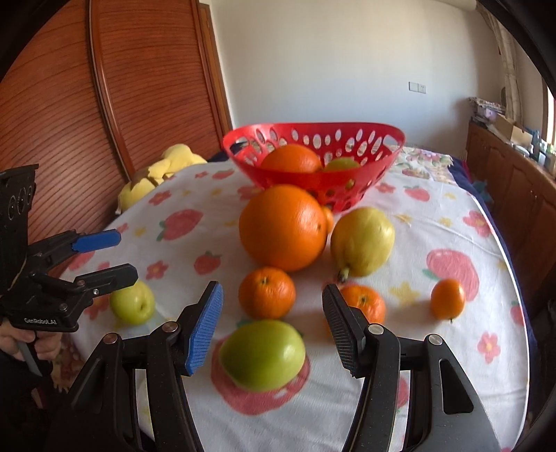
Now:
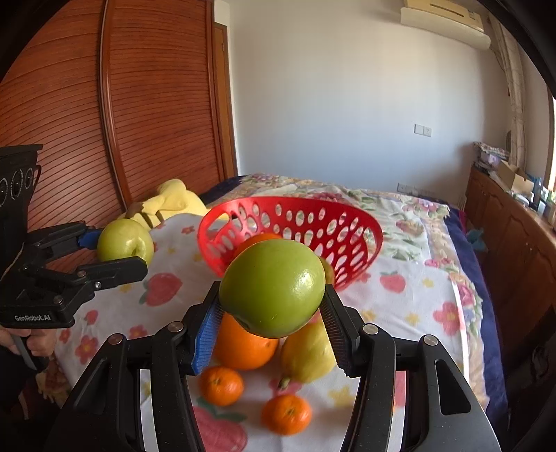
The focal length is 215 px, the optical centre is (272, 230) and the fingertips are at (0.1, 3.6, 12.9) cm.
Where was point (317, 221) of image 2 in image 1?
[334, 142]
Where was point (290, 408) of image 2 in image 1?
[362, 295]
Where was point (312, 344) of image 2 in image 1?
[367, 220]
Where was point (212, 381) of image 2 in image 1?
[259, 282]
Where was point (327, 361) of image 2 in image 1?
[385, 240]
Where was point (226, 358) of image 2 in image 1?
[272, 254]
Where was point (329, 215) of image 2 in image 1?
[345, 135]
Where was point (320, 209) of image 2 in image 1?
[336, 131]
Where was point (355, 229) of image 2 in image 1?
[374, 141]
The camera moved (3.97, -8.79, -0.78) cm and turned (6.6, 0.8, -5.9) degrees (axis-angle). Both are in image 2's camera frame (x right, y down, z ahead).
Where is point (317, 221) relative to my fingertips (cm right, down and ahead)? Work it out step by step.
In image 1: (334, 142)
Lens distortion: too large to triangulate
Depth ≈ 37.4 cm
Right of the camera ≈ 8.0 cm
Down from the camera ≈ -1.5 cm
From the fingertips = (right, down, depth) - fingertips = (8.0, -1.5, 37.4) - (0.1, 3.6, 12.9) = (7.9, -5.1, 24.5) cm
Between the fingers? no
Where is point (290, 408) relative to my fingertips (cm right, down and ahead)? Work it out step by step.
In image 1: (362, 295)
Lens distortion: too large to triangulate
Depth ≈ 14.0 cm
Right of the camera ≈ 1.6 cm
Down from the camera ≈ 15.7 cm
From the fingertips = (right, down, depth) - fingertips = (1.6, 15.7, 14.0) - (0.1, 3.6, 12.9) = (1.5, 12.1, 1.1) cm
Between the fingers? no
